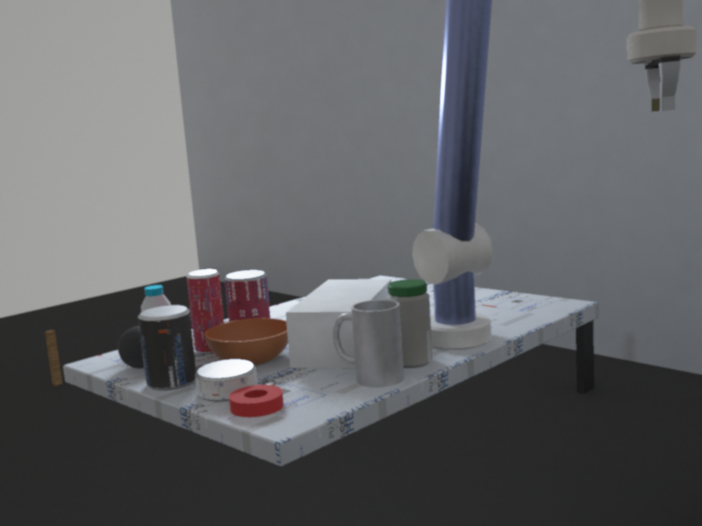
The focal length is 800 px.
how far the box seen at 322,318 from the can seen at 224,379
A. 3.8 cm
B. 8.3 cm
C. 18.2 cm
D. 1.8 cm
C.
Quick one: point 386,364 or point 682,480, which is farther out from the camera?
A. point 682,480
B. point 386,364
A.
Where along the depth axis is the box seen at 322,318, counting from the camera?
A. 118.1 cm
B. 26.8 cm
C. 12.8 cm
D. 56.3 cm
A.
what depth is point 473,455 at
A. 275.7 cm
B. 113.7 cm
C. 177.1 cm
A.
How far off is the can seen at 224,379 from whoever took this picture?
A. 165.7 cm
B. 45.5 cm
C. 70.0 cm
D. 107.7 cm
D.
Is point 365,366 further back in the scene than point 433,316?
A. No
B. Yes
A.
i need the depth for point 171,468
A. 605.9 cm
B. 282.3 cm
B.
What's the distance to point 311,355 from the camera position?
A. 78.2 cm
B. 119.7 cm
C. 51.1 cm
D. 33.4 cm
B.
